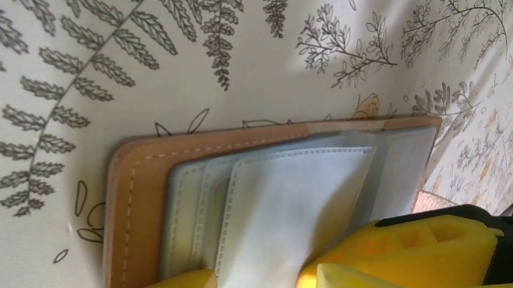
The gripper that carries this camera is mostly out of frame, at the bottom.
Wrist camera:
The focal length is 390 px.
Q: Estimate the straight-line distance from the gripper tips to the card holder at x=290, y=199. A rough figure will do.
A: 1 inch.
